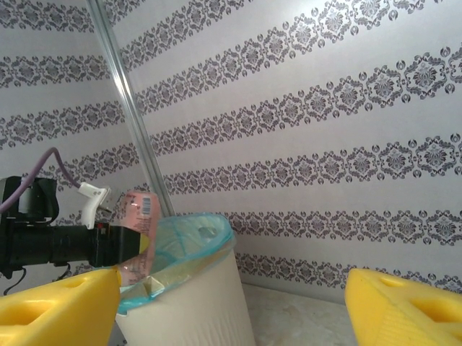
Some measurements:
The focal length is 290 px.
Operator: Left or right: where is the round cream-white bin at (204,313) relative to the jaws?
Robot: That's left.
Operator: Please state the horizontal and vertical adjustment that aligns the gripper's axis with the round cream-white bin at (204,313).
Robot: It's 43 millimetres to the left and 327 millimetres down.
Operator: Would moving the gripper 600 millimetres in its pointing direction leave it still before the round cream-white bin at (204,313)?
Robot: No.
